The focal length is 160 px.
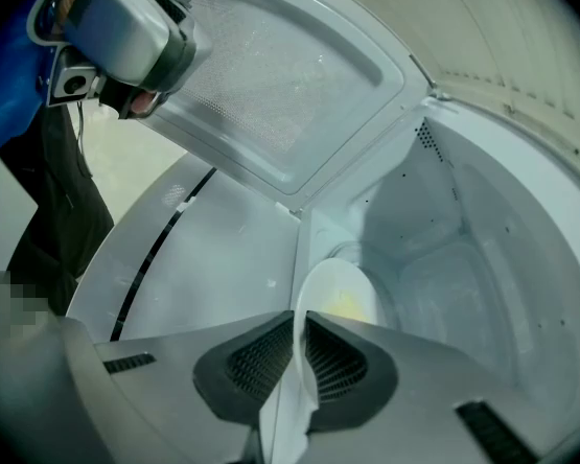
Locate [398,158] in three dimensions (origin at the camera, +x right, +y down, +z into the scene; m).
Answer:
(0.119, -0.083, 0.145)

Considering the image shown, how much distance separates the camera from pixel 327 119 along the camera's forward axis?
0.143 m

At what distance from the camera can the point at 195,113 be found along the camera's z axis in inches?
6.02

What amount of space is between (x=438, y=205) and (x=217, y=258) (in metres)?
0.320

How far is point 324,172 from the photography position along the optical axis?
183 millimetres

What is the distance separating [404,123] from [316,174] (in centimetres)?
11.2

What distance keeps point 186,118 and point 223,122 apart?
51mm

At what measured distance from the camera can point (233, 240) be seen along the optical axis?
0.180 metres

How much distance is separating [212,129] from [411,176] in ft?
0.842

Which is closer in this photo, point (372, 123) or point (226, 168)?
point (372, 123)

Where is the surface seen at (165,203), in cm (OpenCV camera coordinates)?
(-14.2, -3.4, 15.4)

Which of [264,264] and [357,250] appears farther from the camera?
[357,250]

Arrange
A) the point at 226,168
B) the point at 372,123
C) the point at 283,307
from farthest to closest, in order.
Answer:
1. the point at 226,168
2. the point at 283,307
3. the point at 372,123

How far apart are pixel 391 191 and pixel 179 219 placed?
0.274 m

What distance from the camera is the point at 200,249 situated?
15.4 centimetres

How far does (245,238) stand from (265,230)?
0.034 m

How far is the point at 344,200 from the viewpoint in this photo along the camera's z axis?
0.663 ft

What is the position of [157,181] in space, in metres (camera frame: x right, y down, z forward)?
(-0.164, -0.063, 0.160)

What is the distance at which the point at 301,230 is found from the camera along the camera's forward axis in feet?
0.722

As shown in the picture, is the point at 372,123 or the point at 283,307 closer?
the point at 372,123

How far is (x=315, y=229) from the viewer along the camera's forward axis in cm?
20.4

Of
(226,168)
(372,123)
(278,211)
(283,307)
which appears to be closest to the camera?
(372,123)

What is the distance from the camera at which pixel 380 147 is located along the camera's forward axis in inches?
5.52
